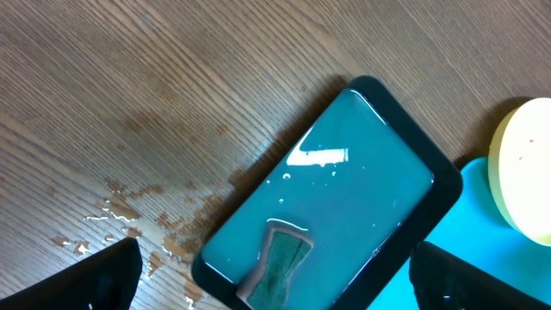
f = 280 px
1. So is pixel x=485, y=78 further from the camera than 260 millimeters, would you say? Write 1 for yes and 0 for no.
1
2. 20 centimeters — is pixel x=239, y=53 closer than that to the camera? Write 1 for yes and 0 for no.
0
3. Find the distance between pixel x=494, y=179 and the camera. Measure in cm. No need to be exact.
Roughly 34 centimeters from the viewpoint.
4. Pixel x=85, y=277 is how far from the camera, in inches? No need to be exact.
Pixel x=85, y=277 sits about 3 inches away.
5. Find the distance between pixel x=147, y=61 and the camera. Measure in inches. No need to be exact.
Approximately 11 inches.
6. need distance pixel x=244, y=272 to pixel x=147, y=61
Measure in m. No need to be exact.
I'd say 0.24 meters.
